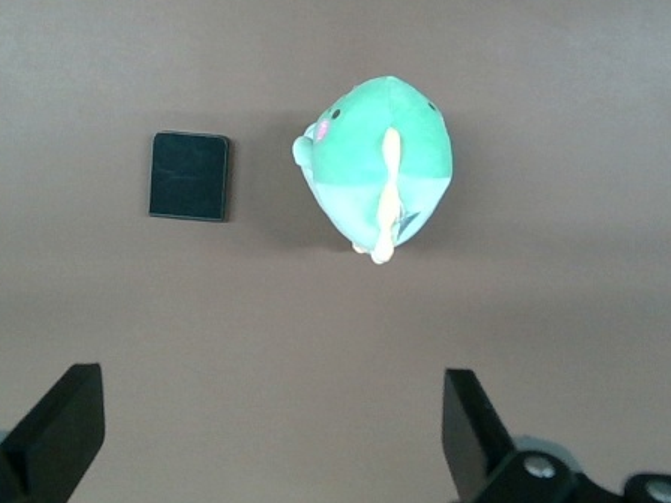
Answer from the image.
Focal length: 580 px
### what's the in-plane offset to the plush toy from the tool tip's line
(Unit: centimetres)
5 to the right; 4 up

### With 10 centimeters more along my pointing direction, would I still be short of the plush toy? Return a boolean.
true

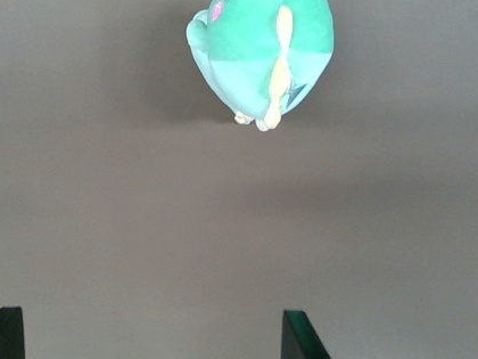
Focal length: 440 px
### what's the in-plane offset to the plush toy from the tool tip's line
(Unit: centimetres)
7 to the right; 13 up

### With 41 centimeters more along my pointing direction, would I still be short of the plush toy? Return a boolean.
false

